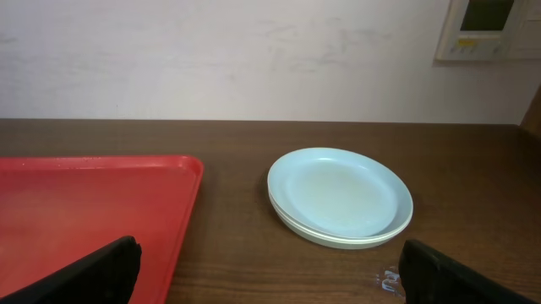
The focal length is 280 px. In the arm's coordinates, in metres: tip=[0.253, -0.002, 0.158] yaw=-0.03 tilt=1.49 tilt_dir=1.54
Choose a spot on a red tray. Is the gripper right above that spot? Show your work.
Red tray: at (79, 202)
Spot straight below the gripper: below the image
Offset right in the image ≈ -0.262 m
Offset up in the image ≈ 0.225 m
Image right, in the arm's axes = (cos(yaw), sin(yaw)) = (cos(-0.03), sin(-0.03)) = (1.000, -0.030)
Image up, in the arm's axes = (-sin(yaw), cos(yaw)) = (0.030, 1.000)
Move = offset right * image right + offset up * image up = -0.262 * (1.000, -0.030) + 0.225 * (0.030, 1.000) = (-0.255, 0.233) m
Target = tip + move = (0.253, -0.002) + (-0.255, 0.233) = (-0.002, 0.231) m
Length of the move = sqrt((-0.255)^2 + 0.233^2) = 0.345 m
Lined up (within 0.02 m)? 0.345 >= 0.02, so no
